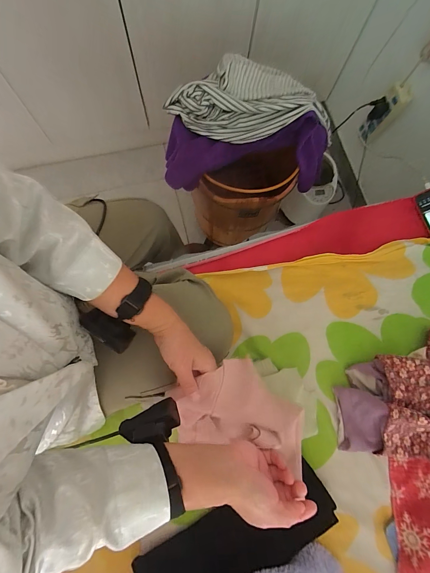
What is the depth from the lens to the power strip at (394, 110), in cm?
91.8
